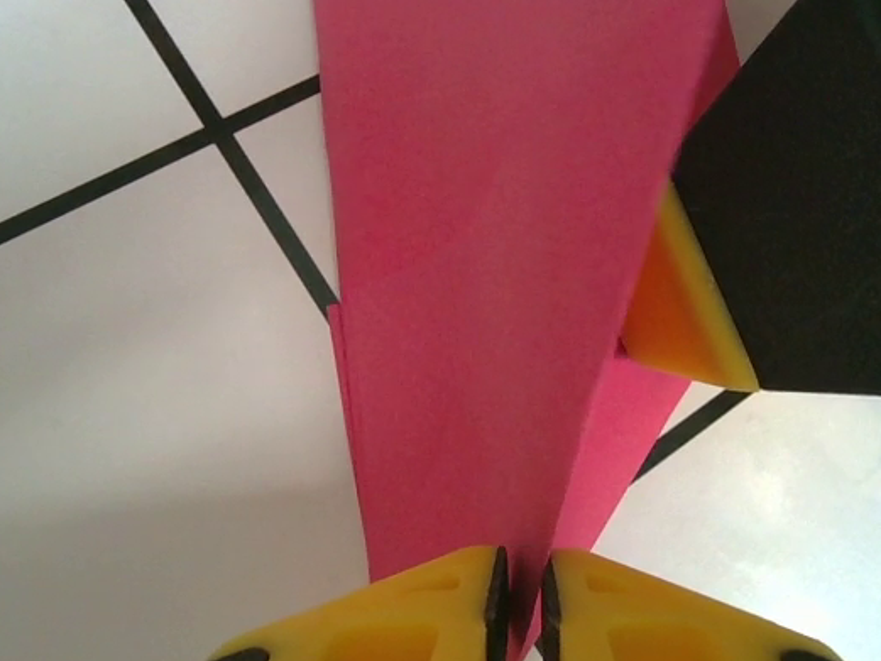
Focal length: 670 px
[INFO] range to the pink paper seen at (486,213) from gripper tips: 7.0 centimeters
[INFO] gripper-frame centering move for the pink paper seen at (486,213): left: 0.8 centimeters, up: 3.5 centimeters
